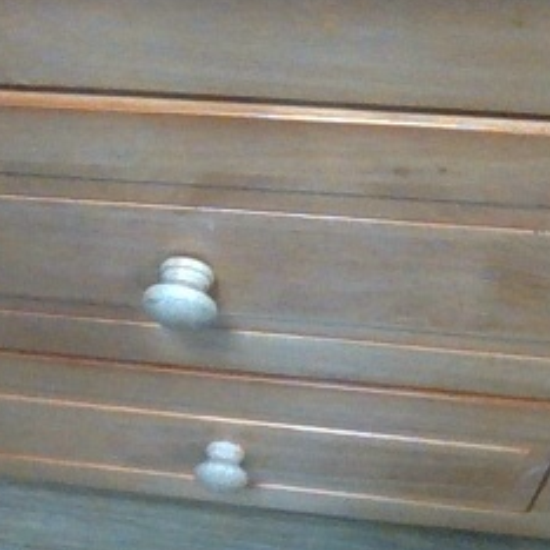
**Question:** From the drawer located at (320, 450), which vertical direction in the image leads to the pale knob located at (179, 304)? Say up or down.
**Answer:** Up

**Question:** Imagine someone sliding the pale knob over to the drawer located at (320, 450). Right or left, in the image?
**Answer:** Right

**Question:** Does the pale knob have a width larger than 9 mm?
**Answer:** Yes

